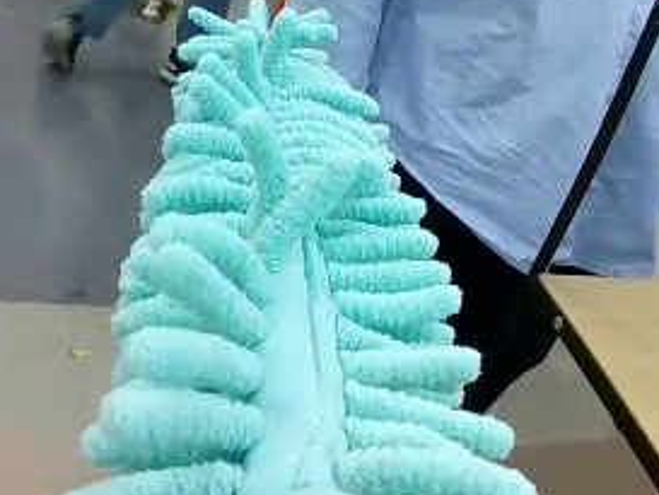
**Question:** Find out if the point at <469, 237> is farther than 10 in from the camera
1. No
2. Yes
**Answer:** 2

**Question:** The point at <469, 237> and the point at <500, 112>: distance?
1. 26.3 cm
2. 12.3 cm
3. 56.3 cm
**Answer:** 2

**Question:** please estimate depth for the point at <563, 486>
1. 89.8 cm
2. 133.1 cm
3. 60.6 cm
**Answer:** 3

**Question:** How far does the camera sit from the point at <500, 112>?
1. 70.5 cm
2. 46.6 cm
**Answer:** 1

